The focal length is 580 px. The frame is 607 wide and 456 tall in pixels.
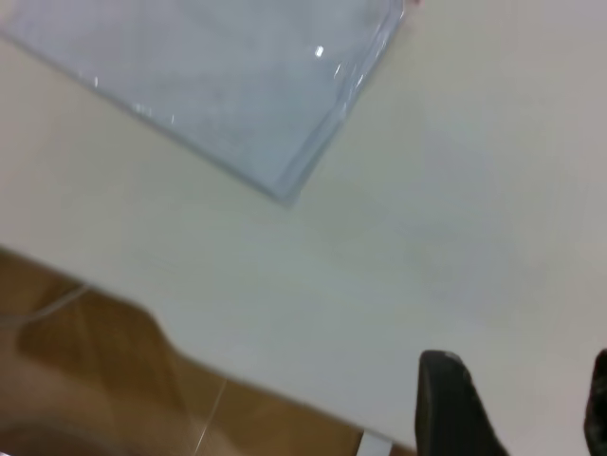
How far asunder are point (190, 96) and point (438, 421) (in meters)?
0.484

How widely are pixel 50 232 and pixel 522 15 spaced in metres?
0.488

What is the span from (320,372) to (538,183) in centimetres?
25.6

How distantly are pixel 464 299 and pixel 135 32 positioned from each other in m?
0.390

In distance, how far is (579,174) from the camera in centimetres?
52.0

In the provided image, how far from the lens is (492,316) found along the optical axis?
18.51 inches

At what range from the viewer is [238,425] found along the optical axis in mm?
565

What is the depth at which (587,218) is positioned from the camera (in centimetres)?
50.5

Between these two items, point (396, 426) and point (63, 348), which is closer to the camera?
point (396, 426)

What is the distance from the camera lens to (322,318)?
1.526 feet

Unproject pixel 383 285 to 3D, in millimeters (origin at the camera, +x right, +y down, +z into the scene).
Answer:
(71, 43, 477)

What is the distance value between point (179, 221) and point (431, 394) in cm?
40.9

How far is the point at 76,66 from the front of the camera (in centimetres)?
54.1

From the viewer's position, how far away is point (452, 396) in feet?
0.332

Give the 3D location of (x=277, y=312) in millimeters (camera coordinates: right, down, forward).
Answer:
(-17, 64, 466)

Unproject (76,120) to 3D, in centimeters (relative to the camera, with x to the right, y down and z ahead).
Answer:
(-20.0, -10.1, 52.3)

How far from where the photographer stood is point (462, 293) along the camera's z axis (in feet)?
1.564

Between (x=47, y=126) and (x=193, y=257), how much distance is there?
0.602 feet

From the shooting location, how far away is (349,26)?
569mm
